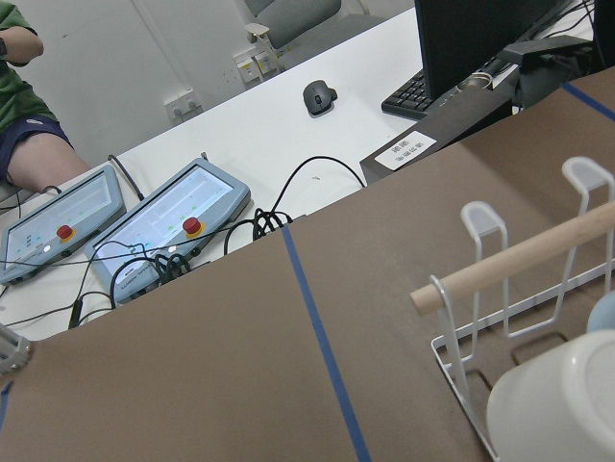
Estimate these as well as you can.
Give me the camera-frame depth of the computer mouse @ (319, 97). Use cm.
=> roughly 94.0 centimetres
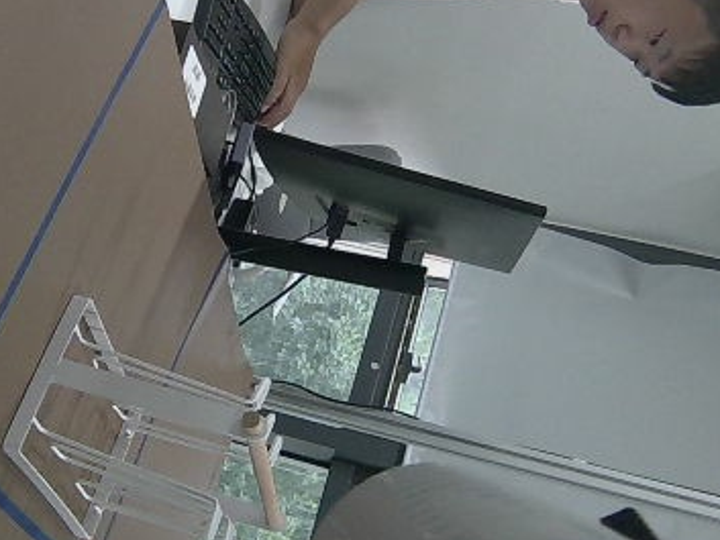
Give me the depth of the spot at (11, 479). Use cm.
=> roughly 68.2 centimetres
